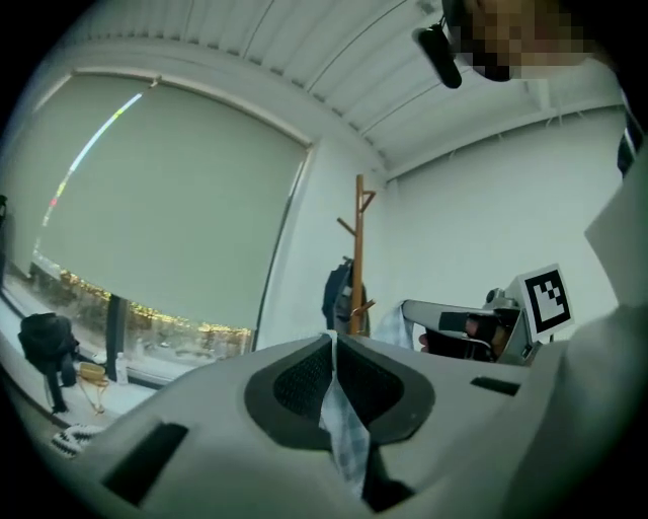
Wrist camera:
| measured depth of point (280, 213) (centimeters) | 110.6 |
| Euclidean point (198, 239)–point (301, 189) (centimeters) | 79.1 |
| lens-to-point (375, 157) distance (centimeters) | 160.6 |
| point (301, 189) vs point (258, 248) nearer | point (258, 248) |
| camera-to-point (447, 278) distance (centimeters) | 105.0 |
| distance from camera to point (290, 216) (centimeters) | 109.2 |
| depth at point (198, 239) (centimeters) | 73.6 |
